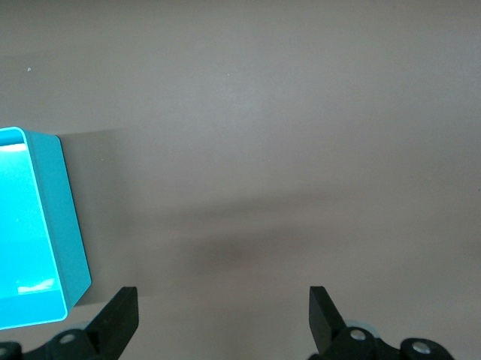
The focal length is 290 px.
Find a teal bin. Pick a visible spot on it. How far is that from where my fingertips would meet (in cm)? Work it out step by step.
Where the fingertips would meet: pixel (224, 293), depth: about 16.4 cm
Teal bin: pixel (43, 269), depth: about 57.3 cm
Ahead = object depth - fingertip depth = 57.3 - 16.4 = 40.9 cm
Right of the fingertips: about -38.4 cm
Down from the fingertips: about 11.0 cm
Distance = sqrt(ahead^2 + right^2 + down^2) = sqrt(40.9^2 + (-38.4)^2 + 11.0^2) = 57.2 cm
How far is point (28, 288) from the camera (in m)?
0.578
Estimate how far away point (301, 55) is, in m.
0.522
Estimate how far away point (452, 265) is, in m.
0.584
